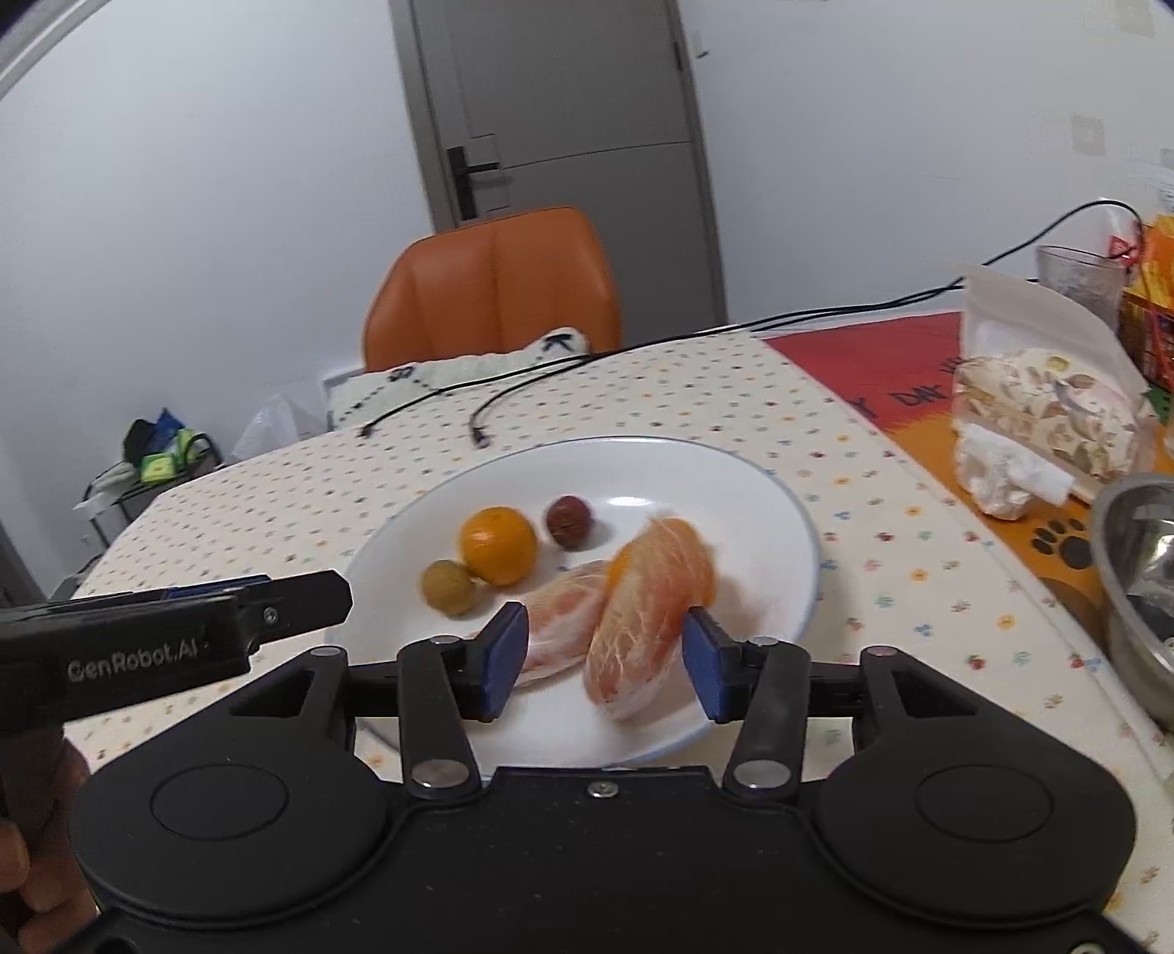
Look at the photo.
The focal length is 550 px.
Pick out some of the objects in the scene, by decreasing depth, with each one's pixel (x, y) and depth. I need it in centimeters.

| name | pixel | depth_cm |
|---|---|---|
| clear plastic food bag | [274, 426] | 144.8 |
| grey door | [587, 106] | 141.0 |
| brown leather chair | [500, 285] | 91.0 |
| small brown fruit | [569, 520] | 27.2 |
| orange fruit | [498, 545] | 25.0 |
| small brown fruit | [447, 586] | 24.3 |
| crumpled white tissue | [1002, 475] | 23.1 |
| white round plate | [763, 542] | 22.8 |

